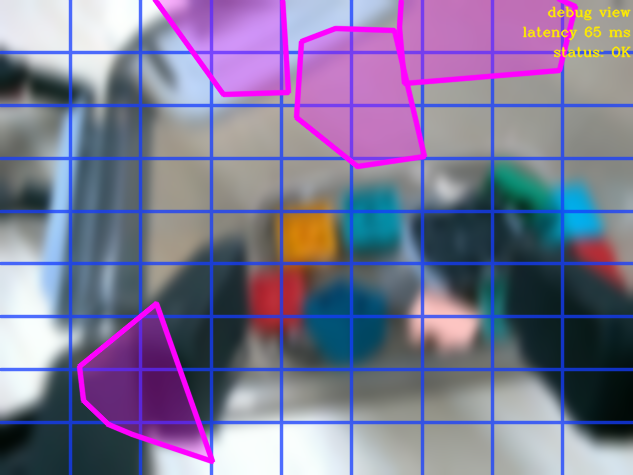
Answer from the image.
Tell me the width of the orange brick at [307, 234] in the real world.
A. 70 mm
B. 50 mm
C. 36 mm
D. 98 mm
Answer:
C
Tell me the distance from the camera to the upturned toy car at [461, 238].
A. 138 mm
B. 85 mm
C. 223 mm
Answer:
C
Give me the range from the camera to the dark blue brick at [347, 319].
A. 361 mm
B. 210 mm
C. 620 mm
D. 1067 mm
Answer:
B
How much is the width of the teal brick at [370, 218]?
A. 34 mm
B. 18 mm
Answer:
A
